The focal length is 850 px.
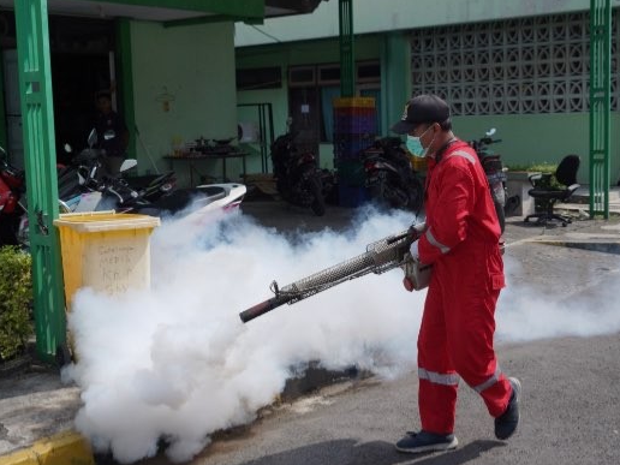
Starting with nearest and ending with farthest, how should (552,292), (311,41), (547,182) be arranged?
(552,292)
(547,182)
(311,41)

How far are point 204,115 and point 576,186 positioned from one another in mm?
6010

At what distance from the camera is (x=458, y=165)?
4.34 m

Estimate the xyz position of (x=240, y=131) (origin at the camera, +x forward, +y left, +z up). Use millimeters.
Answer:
(17801, 1447, 2122)

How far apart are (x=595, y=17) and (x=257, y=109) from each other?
419 inches

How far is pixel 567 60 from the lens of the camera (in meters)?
16.1

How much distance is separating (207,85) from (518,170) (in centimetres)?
538

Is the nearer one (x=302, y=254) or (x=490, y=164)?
(x=302, y=254)

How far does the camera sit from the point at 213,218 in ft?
25.5

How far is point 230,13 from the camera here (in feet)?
37.7

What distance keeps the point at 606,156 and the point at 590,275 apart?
153 inches

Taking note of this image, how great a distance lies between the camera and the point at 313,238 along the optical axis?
31.2ft

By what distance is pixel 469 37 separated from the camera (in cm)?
1729

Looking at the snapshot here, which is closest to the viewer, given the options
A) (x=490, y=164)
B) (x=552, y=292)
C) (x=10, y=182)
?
(x=10, y=182)

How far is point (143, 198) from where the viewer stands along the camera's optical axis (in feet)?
25.8

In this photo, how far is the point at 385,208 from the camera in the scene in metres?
13.2

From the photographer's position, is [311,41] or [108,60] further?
[311,41]

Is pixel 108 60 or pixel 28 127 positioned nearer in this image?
pixel 28 127

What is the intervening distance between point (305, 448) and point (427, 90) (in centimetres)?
1451

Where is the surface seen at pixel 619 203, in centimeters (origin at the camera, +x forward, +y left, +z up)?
(1471, -544, 51)

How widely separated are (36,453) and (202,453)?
89 cm

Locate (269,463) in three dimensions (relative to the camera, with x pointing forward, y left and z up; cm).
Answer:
(459, 21, -123)

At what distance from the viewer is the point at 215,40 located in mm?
13498
